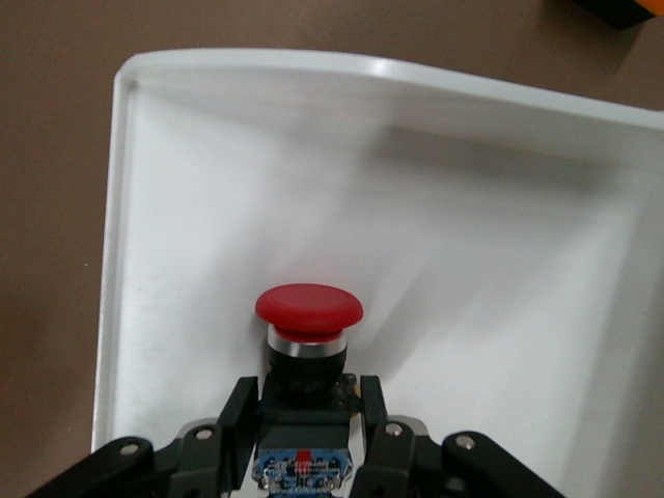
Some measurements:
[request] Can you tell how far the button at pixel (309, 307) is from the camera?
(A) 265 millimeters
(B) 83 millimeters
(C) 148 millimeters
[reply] (C) 148 millimeters
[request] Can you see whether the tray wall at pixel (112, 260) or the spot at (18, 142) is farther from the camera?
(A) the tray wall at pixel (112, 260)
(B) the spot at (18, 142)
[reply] (B) the spot at (18, 142)
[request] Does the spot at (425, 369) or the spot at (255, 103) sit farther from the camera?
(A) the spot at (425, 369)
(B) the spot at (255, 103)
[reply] (A) the spot at (425, 369)
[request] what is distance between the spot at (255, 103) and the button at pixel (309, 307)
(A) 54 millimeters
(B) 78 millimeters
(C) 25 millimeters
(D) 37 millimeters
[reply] (B) 78 millimeters
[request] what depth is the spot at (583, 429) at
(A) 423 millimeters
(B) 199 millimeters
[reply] (B) 199 millimeters
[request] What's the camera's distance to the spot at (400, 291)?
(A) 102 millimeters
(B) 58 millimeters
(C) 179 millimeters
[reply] (C) 179 millimeters
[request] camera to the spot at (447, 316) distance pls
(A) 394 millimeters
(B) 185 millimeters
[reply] (B) 185 millimeters
